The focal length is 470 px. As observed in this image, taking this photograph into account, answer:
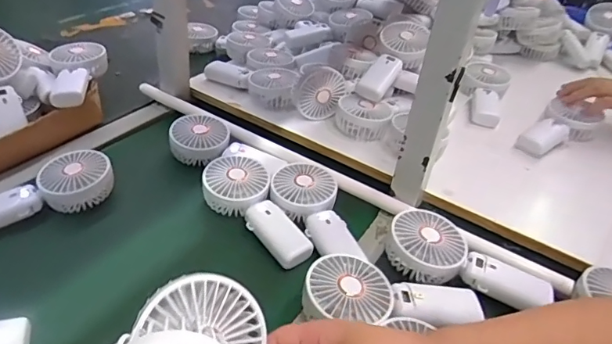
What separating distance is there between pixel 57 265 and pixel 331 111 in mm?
437

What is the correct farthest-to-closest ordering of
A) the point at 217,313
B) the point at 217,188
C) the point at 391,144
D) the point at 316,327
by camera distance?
the point at 391,144, the point at 217,188, the point at 316,327, the point at 217,313

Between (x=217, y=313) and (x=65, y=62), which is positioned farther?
(x=65, y=62)

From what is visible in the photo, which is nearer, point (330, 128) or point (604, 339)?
point (604, 339)

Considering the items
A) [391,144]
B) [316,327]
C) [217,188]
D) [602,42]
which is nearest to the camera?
[316,327]

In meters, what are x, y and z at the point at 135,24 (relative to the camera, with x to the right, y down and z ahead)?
(-0.396, -0.341, 1.050)

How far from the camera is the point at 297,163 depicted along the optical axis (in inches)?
25.84

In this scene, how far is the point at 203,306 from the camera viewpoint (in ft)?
1.059

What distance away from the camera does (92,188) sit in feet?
1.910

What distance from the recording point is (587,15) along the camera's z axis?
1040 millimetres

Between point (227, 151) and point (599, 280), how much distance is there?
1.560ft

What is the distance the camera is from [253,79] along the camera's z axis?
2.592 ft

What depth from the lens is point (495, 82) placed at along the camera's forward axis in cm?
84.3

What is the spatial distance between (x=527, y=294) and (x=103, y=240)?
0.497 m

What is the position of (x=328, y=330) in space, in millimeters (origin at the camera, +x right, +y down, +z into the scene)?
(16, 115, 355)

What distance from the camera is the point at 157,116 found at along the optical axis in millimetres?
784

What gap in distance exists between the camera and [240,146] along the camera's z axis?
2.255 feet

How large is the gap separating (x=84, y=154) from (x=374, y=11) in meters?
0.620

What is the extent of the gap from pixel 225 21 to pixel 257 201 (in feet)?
2.532

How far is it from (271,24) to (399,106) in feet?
1.375

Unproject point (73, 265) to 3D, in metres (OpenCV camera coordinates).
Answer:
(-0.281, 0.112, 0.568)

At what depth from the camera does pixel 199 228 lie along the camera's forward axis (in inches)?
23.74

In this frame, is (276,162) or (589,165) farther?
(589,165)
